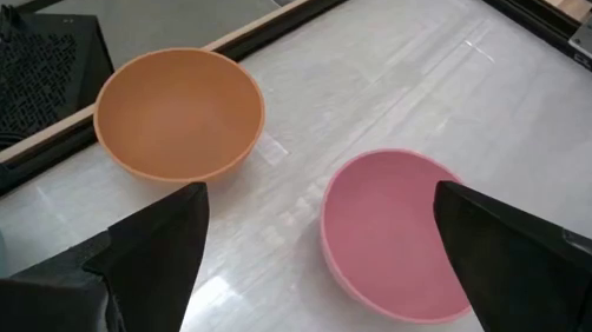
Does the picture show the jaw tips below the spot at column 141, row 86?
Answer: yes
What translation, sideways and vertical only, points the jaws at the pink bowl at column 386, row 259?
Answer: 8.2 centimetres right and 17.7 centimetres down
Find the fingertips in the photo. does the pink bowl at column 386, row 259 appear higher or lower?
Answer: lower
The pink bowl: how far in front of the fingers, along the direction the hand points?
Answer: roughly 19.7 centimetres
